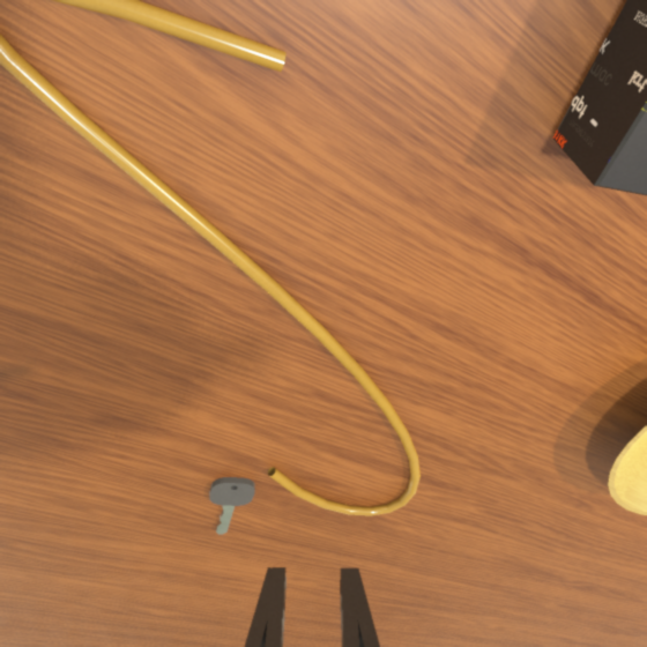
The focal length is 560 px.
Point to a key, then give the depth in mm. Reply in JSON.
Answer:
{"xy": [230, 497], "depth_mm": 293}

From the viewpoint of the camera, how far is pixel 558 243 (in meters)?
0.201

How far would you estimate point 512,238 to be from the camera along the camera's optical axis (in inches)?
7.79

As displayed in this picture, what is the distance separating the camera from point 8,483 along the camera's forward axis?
0.270 metres

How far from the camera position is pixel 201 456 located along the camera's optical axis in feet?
0.889

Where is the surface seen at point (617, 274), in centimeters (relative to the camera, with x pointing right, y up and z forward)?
(11.3, 1.9, 21.5)

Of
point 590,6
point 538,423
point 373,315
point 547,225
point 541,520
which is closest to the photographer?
point 590,6

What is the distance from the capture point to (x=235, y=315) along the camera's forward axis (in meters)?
0.210

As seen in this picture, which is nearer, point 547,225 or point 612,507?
point 547,225

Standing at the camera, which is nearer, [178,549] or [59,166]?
[59,166]

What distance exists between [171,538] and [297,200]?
0.765ft

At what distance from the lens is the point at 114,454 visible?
0.263 metres

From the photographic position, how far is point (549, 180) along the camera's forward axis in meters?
0.183

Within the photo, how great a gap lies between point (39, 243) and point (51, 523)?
18.7 cm

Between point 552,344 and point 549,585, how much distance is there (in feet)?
0.942

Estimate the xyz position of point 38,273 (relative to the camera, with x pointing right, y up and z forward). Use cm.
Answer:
(-9.5, 1.7, 18.8)

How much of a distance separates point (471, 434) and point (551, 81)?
174mm

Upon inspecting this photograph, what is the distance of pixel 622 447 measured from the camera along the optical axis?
0.304 metres
